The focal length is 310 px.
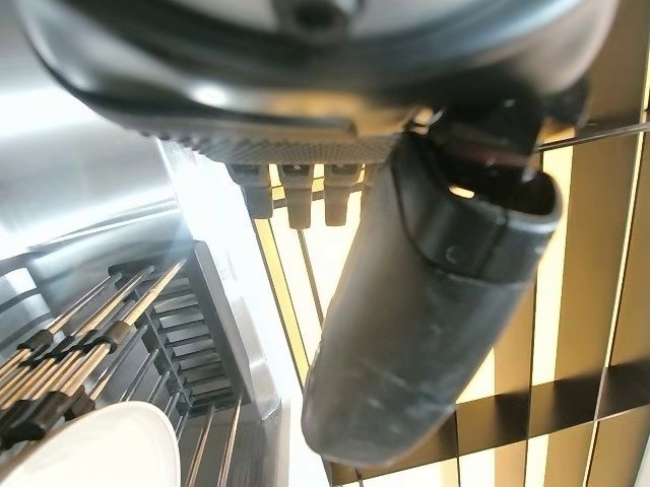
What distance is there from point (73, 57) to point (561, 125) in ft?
0.281

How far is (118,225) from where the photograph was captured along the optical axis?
0.948ft

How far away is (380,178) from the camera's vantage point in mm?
62

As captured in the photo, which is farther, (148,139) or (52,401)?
(148,139)

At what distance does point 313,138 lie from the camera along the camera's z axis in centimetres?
7.1

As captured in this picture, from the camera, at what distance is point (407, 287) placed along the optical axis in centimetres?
5.7

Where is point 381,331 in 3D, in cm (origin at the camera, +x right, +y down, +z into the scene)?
(0.9, 1.5, 6.1)

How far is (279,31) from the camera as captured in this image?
49 millimetres

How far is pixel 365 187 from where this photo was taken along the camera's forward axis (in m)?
0.096

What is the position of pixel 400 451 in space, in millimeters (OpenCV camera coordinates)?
(15, 47, 75)

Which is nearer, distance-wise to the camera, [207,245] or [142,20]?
[142,20]

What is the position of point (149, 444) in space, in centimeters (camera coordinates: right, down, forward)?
(-12.7, 12.7, 21.1)

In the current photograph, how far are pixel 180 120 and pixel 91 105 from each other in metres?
0.016

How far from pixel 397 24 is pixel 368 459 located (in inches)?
3.60

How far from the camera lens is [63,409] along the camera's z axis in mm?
141

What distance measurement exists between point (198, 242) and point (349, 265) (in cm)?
26.9

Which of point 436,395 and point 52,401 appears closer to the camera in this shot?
point 436,395

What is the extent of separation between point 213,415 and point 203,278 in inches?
6.78

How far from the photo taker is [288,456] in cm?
37.1

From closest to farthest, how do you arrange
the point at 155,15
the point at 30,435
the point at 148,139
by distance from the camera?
the point at 155,15 < the point at 30,435 < the point at 148,139

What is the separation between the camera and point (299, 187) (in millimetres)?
135

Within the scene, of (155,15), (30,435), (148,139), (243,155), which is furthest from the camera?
(148,139)

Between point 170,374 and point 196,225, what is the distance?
0.170 metres
